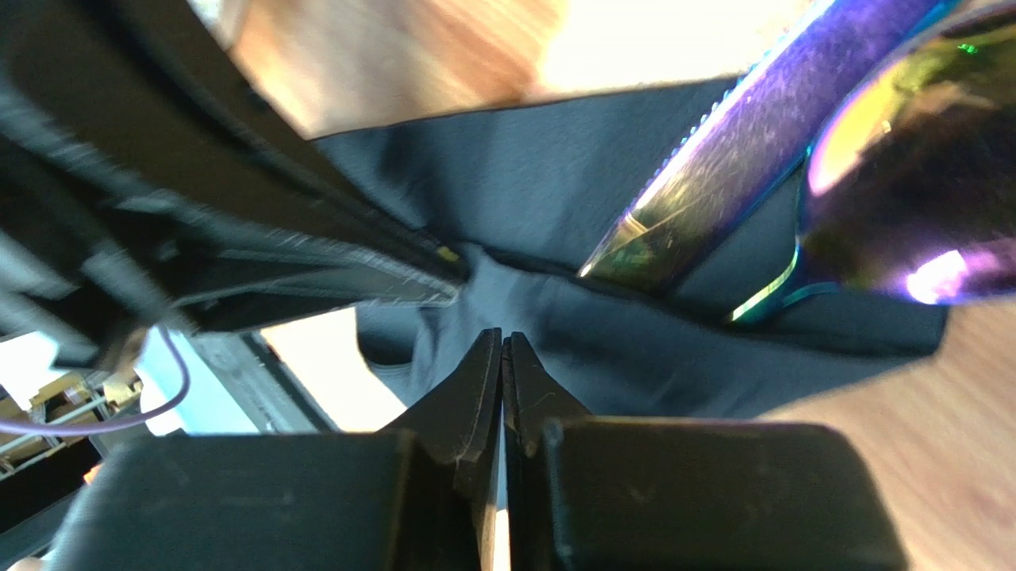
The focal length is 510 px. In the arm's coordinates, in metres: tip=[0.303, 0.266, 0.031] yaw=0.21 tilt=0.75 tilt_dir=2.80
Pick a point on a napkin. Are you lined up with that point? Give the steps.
Napkin: at (548, 179)
Where the gripper would land, going straight down: (525, 322)
Offset right in the image ≈ 0.005 m
Offset up in the image ≈ 0.046 m
Image right, in the arm's axes = (cos(yaw), sin(yaw)) = (cos(0.21), sin(0.21)) = (0.978, 0.208)
Image up, in the arm's axes = (-sin(yaw), cos(yaw)) = (-0.208, 0.978)
Move = offset right × image right + offset up × image up = 0.005 × (0.978, 0.208) + 0.046 × (-0.208, 0.978) = (-0.005, 0.046) m
Target = tip + move = (0.303, 0.266) + (-0.005, 0.046) = (0.298, 0.312) m
Length of the move = √((-0.005)² + 0.046²) = 0.046 m
Lined up (within 0.02 m)? 0.046 ≥ 0.02, so no
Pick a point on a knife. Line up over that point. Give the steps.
Knife: at (704, 179)
Where the gripper would land, going straight down: (525, 322)
Offset right in the image ≈ 0.045 m
Offset up in the image ≈ 0.054 m
Image right, in the arm's axes = (cos(yaw), sin(yaw)) = (cos(0.21), sin(0.21)) = (0.978, 0.208)
Image up, in the arm's axes = (-sin(yaw), cos(yaw)) = (-0.208, 0.978)
Move = offset right × image right + offset up × image up = 0.045 × (0.978, 0.208) + 0.054 × (-0.208, 0.978) = (0.033, 0.062) m
Target = tip + move = (0.303, 0.266) + (0.033, 0.062) = (0.336, 0.328) m
Length of the move = √(0.033² + 0.062²) = 0.070 m
Lined up before the move (within 0.02 m)? 0.070 ≥ 0.02, so no
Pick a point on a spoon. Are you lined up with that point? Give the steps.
Spoon: at (917, 179)
Where the gripper would land, going straight down: (525, 322)
Offset right in the image ≈ 0.080 m
Offset up in the image ≈ 0.062 m
Image right, in the arm's axes = (cos(yaw), sin(yaw)) = (cos(0.21), sin(0.21)) = (0.978, 0.208)
Image up, in the arm's axes = (-sin(yaw), cos(yaw)) = (-0.208, 0.978)
Move = offset right × image right + offset up × image up = 0.080 × (0.978, 0.208) + 0.062 × (-0.208, 0.978) = (0.065, 0.077) m
Target = tip + move = (0.303, 0.266) + (0.065, 0.077) = (0.368, 0.343) m
Length of the move = √(0.065² + 0.077²) = 0.101 m
Lined up (within 0.02 m)? 0.101 ≥ 0.02, so no
